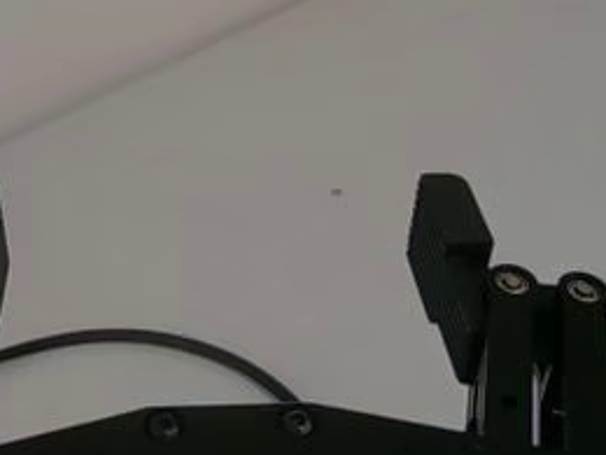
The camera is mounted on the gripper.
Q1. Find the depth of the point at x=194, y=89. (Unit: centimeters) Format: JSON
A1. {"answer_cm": 52.8}

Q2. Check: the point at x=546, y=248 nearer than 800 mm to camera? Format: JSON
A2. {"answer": true}

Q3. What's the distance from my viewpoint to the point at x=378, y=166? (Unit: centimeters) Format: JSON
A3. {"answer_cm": 45.2}

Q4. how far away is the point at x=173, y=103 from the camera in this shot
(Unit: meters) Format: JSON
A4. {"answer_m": 0.517}

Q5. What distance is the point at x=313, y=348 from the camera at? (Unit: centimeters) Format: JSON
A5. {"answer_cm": 35.7}

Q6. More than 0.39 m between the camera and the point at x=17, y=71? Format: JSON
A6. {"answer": true}

